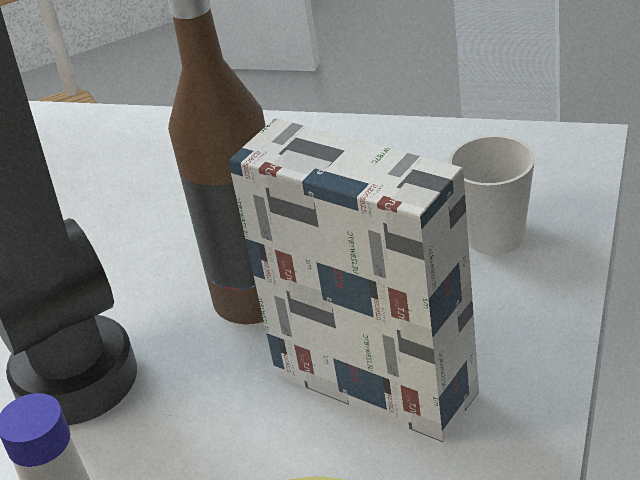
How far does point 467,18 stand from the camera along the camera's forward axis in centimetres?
247.3

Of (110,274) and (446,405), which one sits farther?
(110,274)

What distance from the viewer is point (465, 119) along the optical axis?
1224mm

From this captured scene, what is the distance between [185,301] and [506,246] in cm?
28.9

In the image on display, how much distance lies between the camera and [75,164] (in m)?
1.256

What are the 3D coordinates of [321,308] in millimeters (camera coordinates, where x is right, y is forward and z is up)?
(1, 879, -51)

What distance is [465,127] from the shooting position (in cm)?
121.3

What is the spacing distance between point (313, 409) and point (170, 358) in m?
0.143

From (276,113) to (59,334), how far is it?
0.442m

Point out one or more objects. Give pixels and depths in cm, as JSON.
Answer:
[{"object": "box", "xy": [361, 272], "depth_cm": 82.6}]

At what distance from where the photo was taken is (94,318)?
37.91 inches

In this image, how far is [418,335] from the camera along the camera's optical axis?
83.2cm

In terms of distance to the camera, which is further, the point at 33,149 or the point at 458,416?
the point at 458,416

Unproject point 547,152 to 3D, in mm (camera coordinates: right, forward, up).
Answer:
(222, 1161, 85)

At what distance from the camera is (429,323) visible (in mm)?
817

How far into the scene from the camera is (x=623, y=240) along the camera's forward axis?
8.062ft

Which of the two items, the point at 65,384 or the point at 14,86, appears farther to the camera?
the point at 65,384

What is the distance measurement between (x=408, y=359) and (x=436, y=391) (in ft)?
0.103
